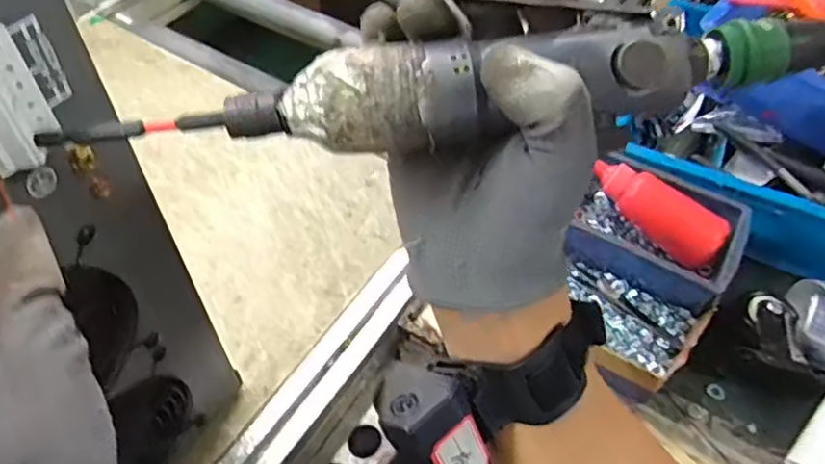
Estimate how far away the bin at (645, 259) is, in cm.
52.5
